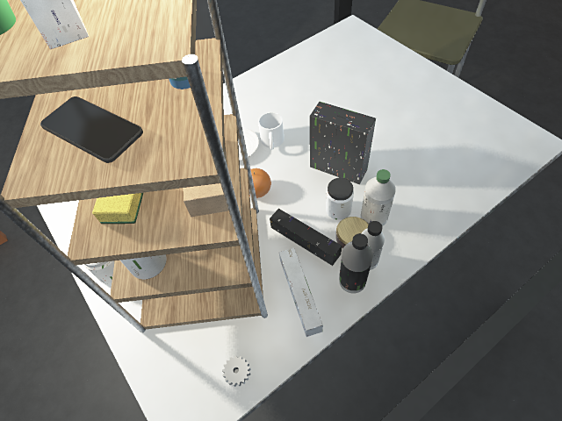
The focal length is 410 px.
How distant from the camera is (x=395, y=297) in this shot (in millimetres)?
1759

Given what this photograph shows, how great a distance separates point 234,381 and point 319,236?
1.215 feet

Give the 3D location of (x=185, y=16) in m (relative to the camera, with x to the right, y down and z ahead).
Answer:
(-0.095, -0.193, 0.408)

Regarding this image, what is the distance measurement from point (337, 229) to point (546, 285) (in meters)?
0.599

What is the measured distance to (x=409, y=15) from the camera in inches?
82.96

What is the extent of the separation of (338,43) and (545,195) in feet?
4.297

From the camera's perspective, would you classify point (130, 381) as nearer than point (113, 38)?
No

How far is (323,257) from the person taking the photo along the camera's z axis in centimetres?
98.4

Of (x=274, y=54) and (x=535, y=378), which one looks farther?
(x=274, y=54)

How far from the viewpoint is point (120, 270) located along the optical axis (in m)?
0.814

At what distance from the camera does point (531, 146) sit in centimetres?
115.1

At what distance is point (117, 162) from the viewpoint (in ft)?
1.734

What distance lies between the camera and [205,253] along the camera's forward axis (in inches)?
32.39

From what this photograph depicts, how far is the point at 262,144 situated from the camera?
1.220 metres

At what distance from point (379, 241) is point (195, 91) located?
59.8 centimetres

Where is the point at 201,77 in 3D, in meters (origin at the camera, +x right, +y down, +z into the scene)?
(-0.074, -0.124, 0.383)

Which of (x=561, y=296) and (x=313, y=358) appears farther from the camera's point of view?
(x=561, y=296)
